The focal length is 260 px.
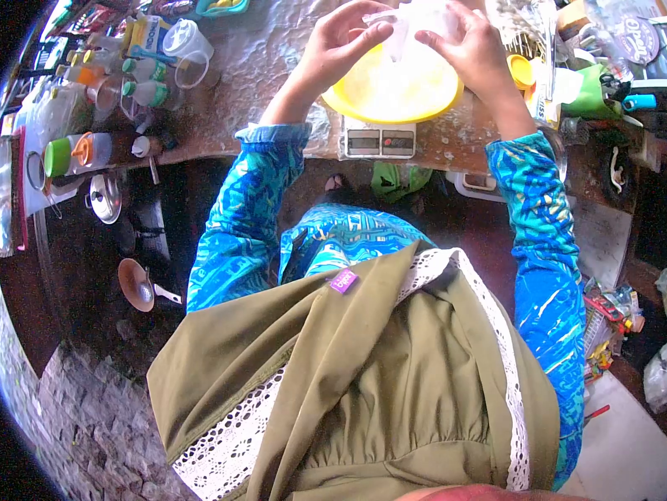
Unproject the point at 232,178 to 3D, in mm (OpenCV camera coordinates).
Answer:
(-121, -83, 279)

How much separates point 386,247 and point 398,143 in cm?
29.9

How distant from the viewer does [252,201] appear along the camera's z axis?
287 mm

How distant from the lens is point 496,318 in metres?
0.18

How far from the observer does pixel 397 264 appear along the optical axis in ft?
0.70

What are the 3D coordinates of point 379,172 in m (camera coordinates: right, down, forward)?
(0.187, -0.323, 1.017)

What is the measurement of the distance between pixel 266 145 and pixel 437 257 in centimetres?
21.1

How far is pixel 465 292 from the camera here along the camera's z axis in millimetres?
212

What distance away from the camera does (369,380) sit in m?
0.15

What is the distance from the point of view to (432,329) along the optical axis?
18.0 cm

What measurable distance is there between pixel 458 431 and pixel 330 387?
9.4 centimetres

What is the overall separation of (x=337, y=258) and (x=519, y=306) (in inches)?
8.90

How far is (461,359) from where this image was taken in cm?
16.9

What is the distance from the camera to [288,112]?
241 mm

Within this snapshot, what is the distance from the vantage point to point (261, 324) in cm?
18.3

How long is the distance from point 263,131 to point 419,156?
1.326 ft

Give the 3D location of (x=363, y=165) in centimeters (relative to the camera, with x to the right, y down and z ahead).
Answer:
(13.5, -40.3, 117.3)
